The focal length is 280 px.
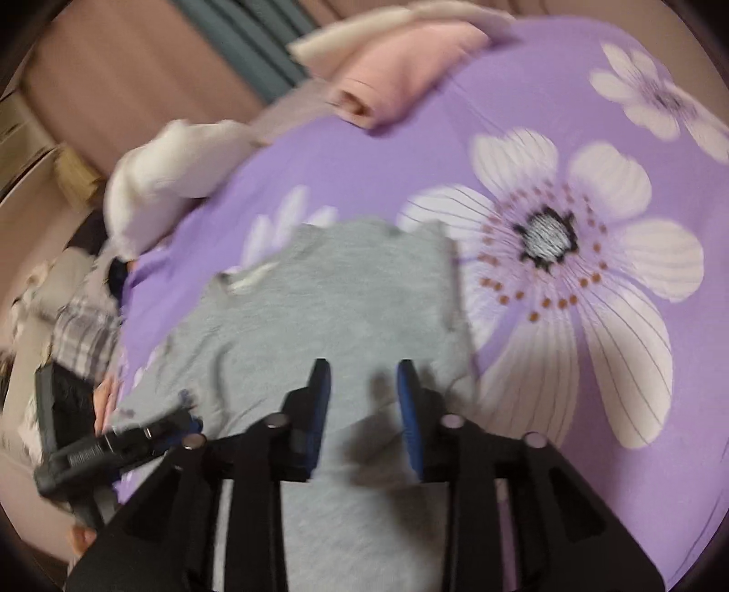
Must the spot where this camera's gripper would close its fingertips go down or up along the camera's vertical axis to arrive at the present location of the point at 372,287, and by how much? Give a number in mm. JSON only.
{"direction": "up", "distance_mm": 45}

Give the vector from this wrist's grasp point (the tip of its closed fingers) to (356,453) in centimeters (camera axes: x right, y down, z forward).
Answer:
(-0.6, 5.2, 1.2)

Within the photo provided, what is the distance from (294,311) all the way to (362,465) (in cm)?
14.7

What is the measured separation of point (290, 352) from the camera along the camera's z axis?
216 mm

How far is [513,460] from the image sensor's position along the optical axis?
0.06 metres

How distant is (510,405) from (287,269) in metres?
0.24

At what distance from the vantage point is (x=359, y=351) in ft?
0.59

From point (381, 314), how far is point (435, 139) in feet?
0.62

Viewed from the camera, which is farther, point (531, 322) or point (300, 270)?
point (300, 270)

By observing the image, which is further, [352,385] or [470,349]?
[352,385]

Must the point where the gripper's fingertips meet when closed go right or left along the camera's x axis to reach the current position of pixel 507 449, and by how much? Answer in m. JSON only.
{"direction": "right", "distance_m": 0.041}

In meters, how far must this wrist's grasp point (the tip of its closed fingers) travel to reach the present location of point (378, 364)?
0.04

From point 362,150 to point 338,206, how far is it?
0.08 meters

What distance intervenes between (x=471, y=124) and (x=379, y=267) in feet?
0.60

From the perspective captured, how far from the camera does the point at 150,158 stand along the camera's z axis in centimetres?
31.8

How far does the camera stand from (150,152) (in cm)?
32.1

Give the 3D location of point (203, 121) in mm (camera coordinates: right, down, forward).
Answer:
(-720, -785, 895)

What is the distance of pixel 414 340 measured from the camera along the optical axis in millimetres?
161

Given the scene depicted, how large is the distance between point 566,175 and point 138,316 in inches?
29.99

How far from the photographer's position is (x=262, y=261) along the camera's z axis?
0.32 meters

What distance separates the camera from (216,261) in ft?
1.31

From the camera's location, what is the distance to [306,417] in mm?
85

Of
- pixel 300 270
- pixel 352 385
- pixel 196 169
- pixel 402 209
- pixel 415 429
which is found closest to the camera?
pixel 415 429

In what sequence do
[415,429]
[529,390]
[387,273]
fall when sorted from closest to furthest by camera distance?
1. [415,429]
2. [529,390]
3. [387,273]

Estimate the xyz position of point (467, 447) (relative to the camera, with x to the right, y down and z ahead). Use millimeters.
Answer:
(28, 41, 65)

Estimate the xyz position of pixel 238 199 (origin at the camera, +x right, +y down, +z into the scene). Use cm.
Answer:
(-20.5, -15.9, 39.3)

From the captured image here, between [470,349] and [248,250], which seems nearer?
[470,349]
